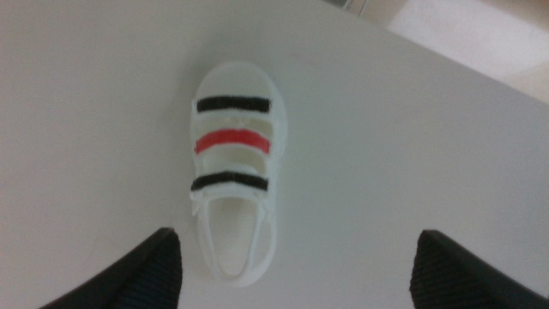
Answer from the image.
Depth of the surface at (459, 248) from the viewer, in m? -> 0.103
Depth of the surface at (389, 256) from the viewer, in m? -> 0.237
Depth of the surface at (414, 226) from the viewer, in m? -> 0.235
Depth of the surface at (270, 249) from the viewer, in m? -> 0.236
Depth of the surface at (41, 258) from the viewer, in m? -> 0.254
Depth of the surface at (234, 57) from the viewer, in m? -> 0.243
